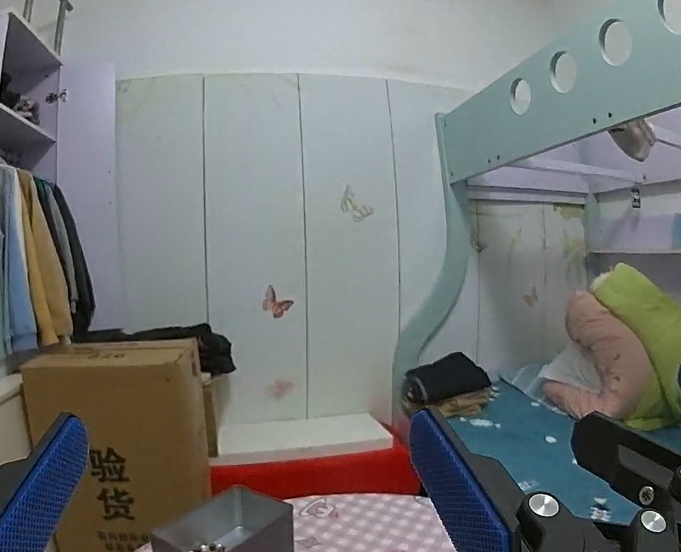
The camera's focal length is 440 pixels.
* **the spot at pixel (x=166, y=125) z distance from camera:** 1618 mm
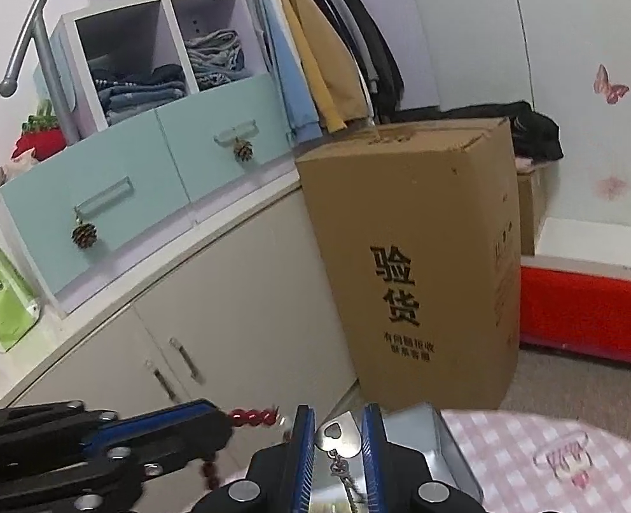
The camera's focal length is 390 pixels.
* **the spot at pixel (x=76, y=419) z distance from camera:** 142 mm
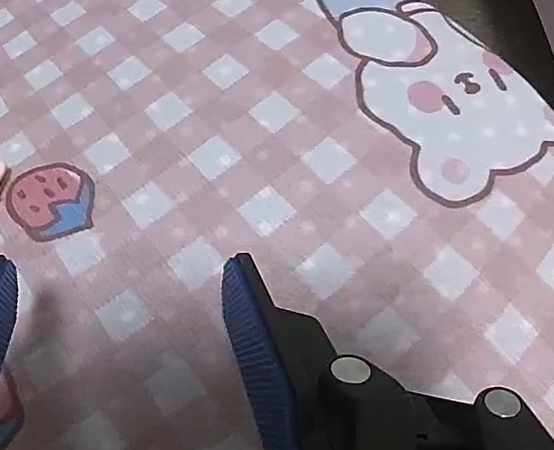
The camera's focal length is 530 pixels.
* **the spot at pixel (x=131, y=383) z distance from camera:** 129 mm
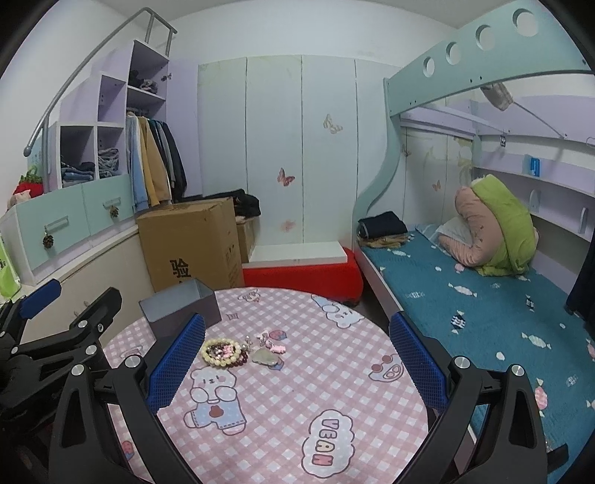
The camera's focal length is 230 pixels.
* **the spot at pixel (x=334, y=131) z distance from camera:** 1469 mm
